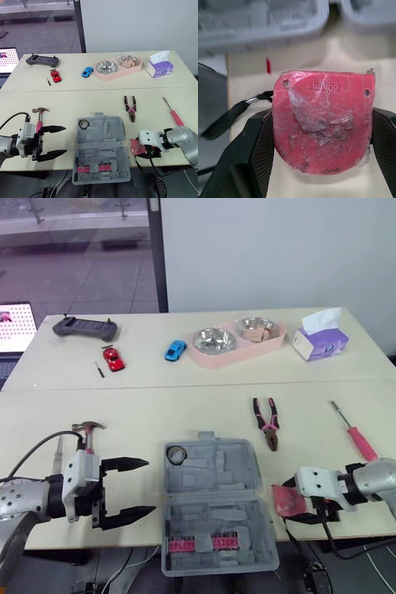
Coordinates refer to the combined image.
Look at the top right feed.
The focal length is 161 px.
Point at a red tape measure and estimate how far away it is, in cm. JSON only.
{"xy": [323, 127], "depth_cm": 8.5}
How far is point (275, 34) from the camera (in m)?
0.10
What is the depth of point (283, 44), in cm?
10.0
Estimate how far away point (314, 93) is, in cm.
8.6
